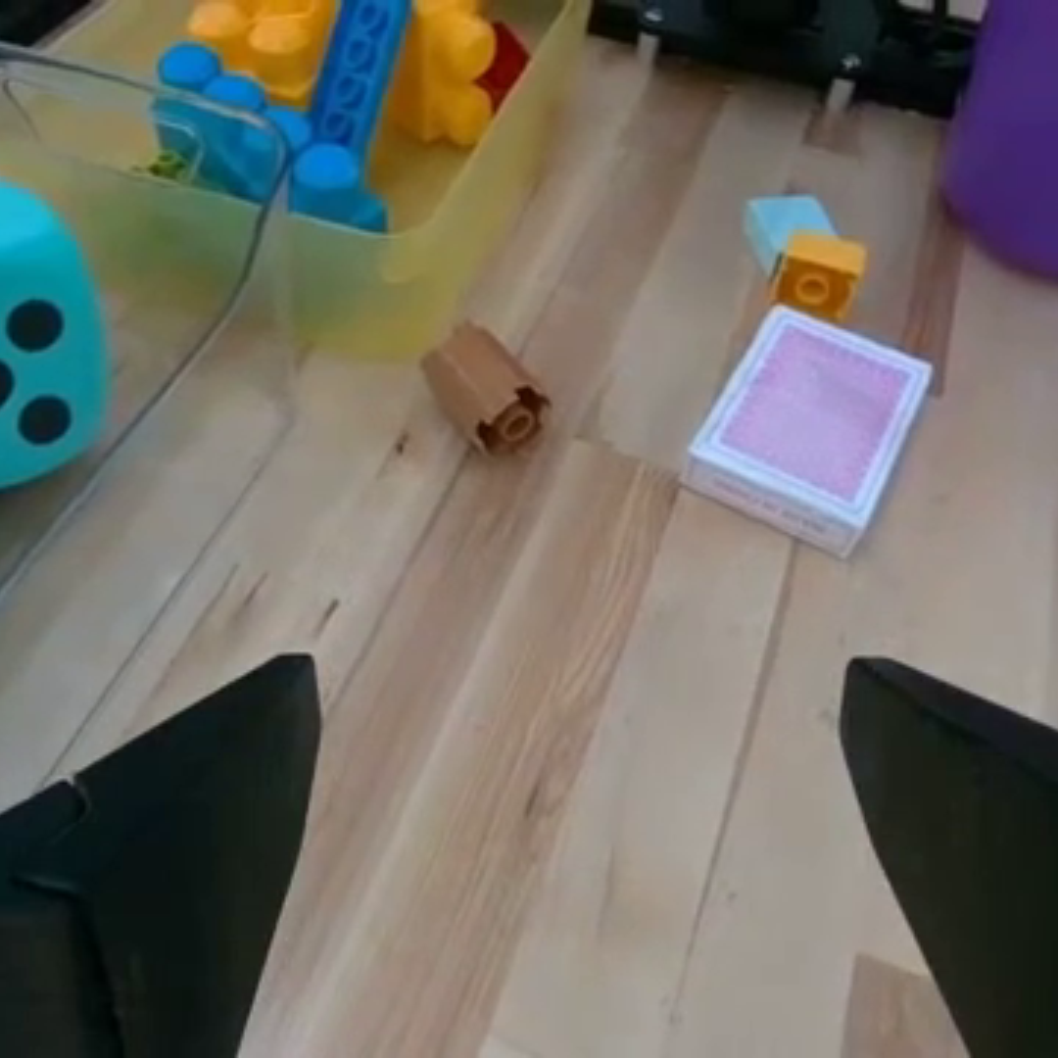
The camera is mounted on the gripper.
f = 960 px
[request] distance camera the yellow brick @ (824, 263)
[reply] 380 mm
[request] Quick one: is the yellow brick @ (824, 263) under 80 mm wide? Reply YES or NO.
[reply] YES
